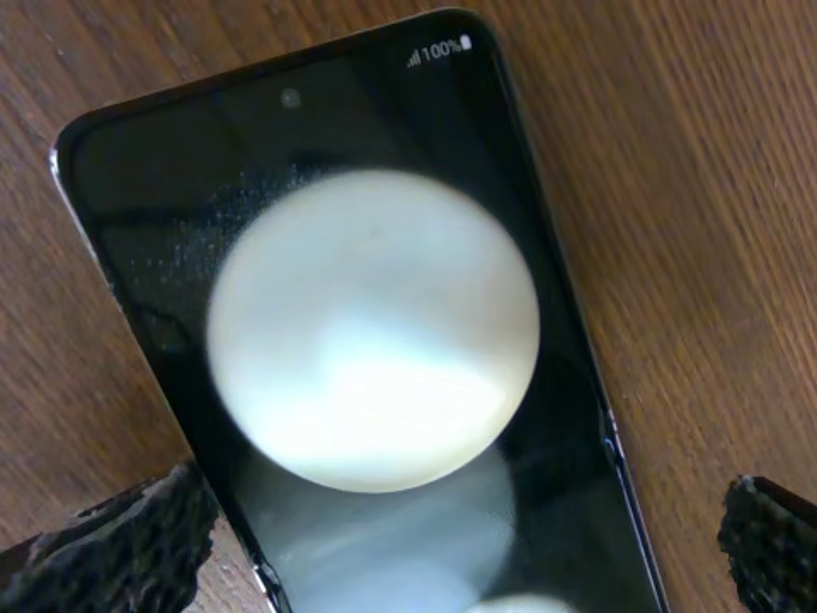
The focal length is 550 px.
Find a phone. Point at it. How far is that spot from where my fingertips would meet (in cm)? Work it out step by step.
Where the fingertips would meet: pixel (473, 503), depth ~ 9.5 cm
Phone: pixel (518, 535), depth ~ 11.9 cm
Ahead = object depth - fingertip depth = 11.9 - 9.5 = 2.4 cm
Right of the fingertips ~ 0.9 cm
Down from the fingertips ~ 1.5 cm
Distance = sqrt(ahead**2 + right**2 + down**2) = sqrt(2.4**2 + 0.9**2 + 1.5**2) = 3.0 cm
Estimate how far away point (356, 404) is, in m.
0.103
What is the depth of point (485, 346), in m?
0.108
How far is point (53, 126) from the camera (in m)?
0.096
